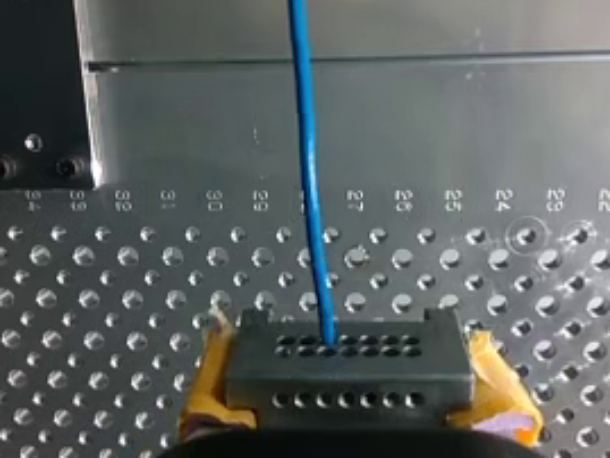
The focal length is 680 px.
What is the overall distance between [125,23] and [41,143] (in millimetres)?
61

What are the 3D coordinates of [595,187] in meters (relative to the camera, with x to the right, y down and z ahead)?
(0.115, -0.017, 0.266)

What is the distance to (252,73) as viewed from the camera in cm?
27.7

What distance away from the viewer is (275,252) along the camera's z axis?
0.959 feet

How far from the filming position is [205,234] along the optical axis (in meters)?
0.295

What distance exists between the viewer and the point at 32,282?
0.312 m

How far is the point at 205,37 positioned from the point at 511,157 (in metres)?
0.130

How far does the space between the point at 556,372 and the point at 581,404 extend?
0.060ft

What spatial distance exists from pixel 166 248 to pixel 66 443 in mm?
113

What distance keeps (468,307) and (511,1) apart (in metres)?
0.122

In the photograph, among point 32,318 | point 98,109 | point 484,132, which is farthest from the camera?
point 32,318

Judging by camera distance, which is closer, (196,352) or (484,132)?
(484,132)

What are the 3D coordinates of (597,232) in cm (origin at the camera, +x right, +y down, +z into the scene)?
(11.7, 0.1, 27.0)

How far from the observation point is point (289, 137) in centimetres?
28.0

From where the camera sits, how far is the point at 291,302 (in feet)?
0.971

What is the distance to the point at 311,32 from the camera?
0.884 feet

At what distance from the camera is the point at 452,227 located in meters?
0.278

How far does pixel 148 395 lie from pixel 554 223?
0.196m

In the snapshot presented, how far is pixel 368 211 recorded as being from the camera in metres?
0.282

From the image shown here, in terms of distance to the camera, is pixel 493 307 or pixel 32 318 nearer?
pixel 493 307

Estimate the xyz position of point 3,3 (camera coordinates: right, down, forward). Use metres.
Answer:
(-0.119, -0.089, 0.282)

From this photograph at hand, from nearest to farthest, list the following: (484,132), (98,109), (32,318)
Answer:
1. (484,132)
2. (98,109)
3. (32,318)

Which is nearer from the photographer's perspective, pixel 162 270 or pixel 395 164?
pixel 395 164
